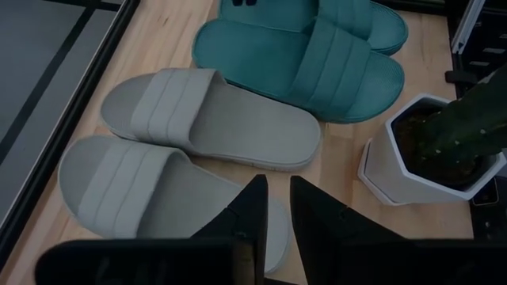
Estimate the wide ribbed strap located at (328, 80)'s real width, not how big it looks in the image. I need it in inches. 2.9 in
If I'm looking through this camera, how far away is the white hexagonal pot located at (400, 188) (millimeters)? 348 mm
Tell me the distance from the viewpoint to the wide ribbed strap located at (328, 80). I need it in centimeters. 28.9 cm
